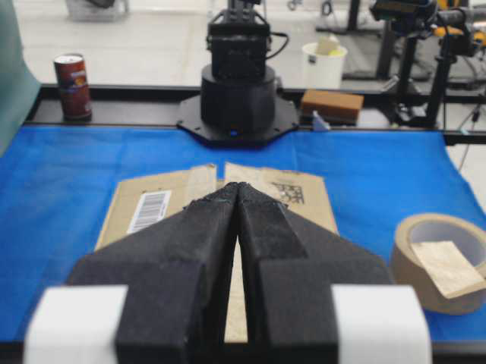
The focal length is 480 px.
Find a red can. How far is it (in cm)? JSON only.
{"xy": [73, 85], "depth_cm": 87.5}
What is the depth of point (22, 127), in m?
0.834
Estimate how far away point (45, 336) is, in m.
0.062
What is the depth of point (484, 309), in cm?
49.2
